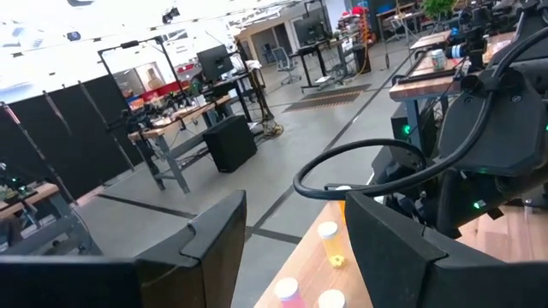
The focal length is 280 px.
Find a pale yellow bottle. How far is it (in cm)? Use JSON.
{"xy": [328, 228], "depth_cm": 37.4}
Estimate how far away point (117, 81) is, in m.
4.150
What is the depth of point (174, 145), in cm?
359.2
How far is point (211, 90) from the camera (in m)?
3.742
